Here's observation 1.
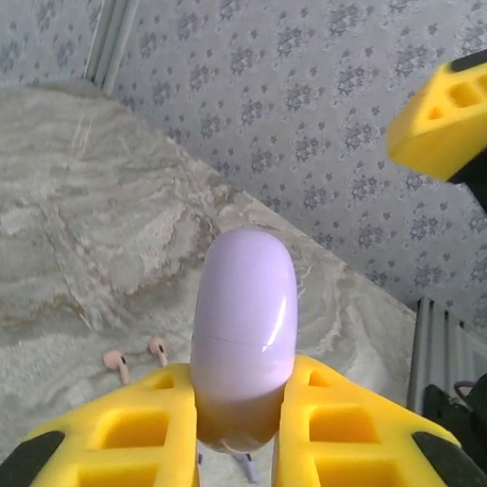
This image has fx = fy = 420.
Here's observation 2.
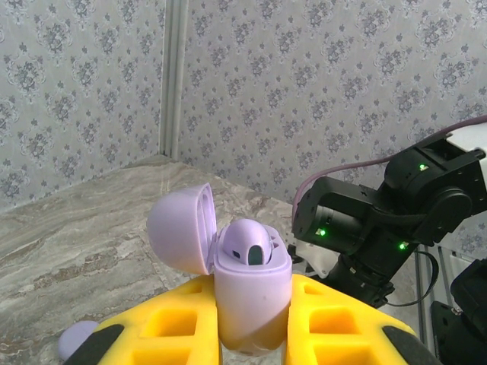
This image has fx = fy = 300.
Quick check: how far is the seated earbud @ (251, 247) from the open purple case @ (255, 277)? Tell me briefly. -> The straight-line distance between the seated earbud @ (251, 247) and the open purple case @ (255, 277) is 0.007 m.
